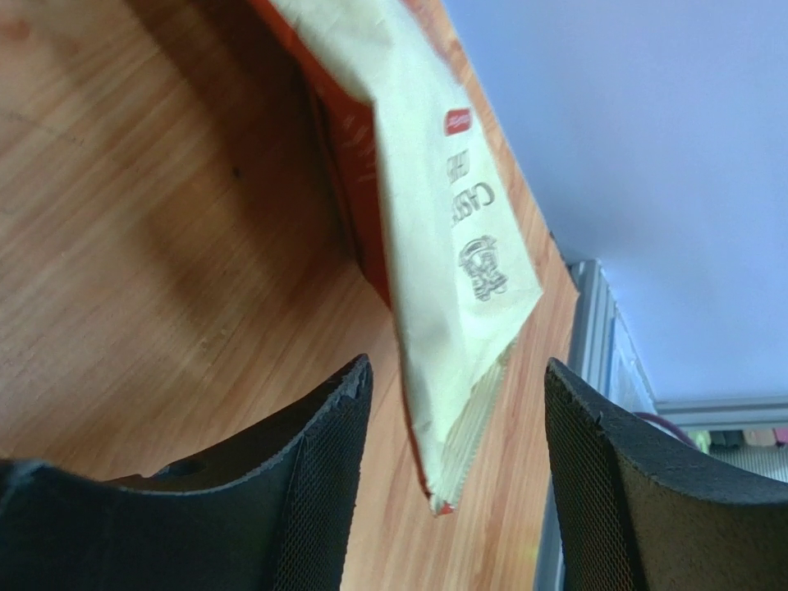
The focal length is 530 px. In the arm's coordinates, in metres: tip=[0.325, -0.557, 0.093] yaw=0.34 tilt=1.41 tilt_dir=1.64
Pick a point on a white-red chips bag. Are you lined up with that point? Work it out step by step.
White-red chips bag: at (431, 224)
Going straight down, the gripper lands at: (424, 373)
Offset right in the picture ≈ -0.012 m
Offset up in the picture ≈ 0.041 m
Picture right, in the arm's axes = (cos(yaw), sin(yaw)) = (cos(0.34), sin(0.34)) = (0.943, 0.333)
Picture up, in the arm's axes = (-sin(yaw), cos(yaw)) = (-0.333, 0.943)
Move = offset right * picture right + offset up * picture up = -0.012 * (0.943, 0.333) + 0.041 * (-0.333, 0.943) = (-0.025, 0.035) m
Target = tip + move = (0.325, -0.557) + (-0.025, 0.035) = (0.300, -0.522) m
Distance to move = sqrt((-0.025)^2 + 0.035^2) = 0.043 m
Lined up (within 0.02 m)? 0.043 >= 0.02, so no
